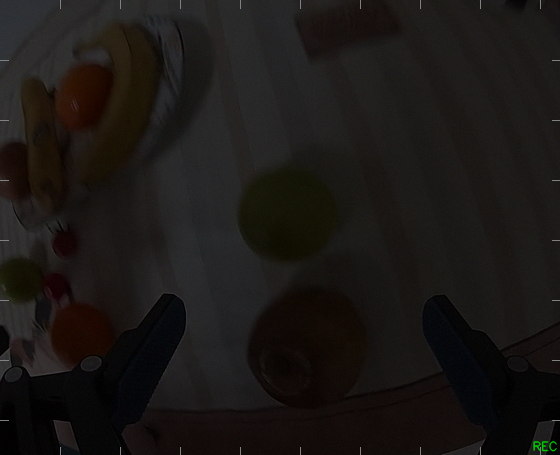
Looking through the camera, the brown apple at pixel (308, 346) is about 5.5 inches away.
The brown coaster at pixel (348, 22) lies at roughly 7.7 inches from the camera.
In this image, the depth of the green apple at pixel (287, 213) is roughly 5.7 inches.
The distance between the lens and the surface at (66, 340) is 8.0 inches.
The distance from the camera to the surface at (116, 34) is 8.2 inches.
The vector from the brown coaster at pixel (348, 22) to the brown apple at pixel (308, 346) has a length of 8.7 inches.
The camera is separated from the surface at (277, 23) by 8.4 inches.
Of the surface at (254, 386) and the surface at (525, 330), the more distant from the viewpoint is the surface at (254, 386).
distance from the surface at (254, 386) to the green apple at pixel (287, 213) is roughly 5.3 inches
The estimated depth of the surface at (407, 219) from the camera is 7.1 inches.
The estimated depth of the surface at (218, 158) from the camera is 8.7 inches.
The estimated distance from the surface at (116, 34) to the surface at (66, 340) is 10.2 inches.
